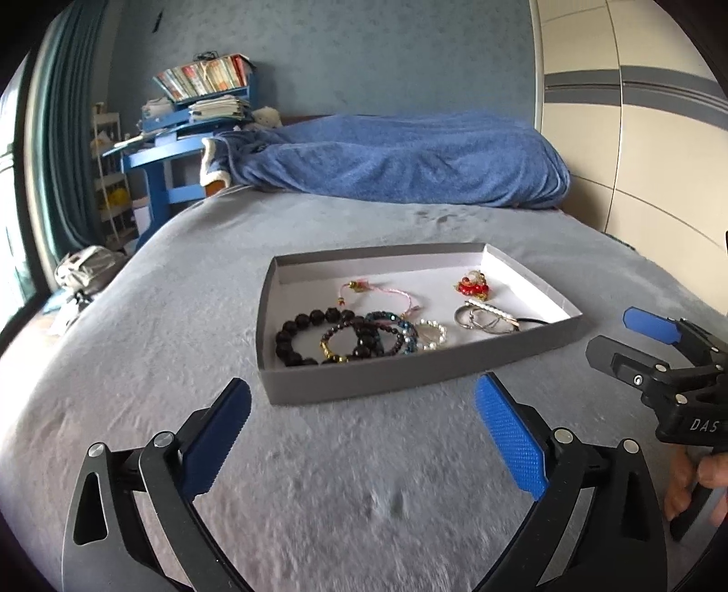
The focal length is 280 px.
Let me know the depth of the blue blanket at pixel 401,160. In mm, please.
852 mm
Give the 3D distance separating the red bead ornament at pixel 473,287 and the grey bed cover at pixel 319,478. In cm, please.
25.5 cm
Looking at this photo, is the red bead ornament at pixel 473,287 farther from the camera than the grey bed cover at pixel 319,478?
yes
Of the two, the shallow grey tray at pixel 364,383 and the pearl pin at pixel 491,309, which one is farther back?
the pearl pin
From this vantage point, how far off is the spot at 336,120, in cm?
102.1 cm
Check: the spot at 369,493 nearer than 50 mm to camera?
no
